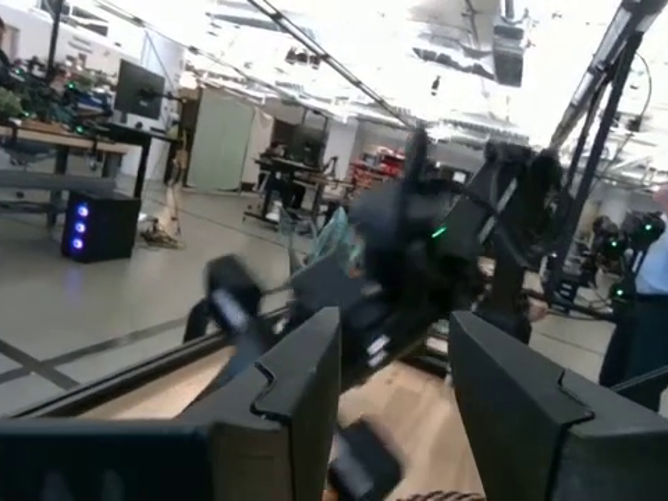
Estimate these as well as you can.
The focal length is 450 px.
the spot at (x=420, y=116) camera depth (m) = 4.91
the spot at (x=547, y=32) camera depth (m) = 3.77
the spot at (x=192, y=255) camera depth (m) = 4.23
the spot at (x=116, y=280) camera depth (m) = 3.22
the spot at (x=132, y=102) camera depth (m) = 3.67
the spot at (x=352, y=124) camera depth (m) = 5.10
